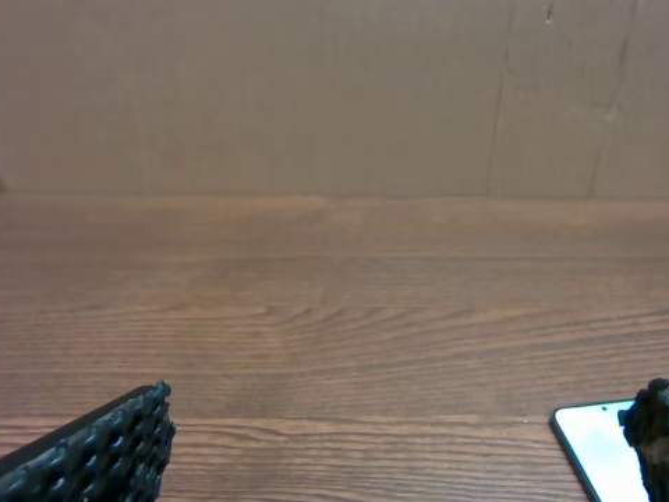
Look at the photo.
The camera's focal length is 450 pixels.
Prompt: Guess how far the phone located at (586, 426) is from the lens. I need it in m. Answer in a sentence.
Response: The distance from the camera to the phone located at (586, 426) is 0.295 m.

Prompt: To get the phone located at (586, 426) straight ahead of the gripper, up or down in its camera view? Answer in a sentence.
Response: To point straight at the phone located at (586, 426), the robot's hand shifts in its camera picture down.

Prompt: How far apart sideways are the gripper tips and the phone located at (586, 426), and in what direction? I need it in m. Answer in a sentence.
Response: The TCP must translate sideways to align with the phone located at (586, 426), by 0.131 m right.

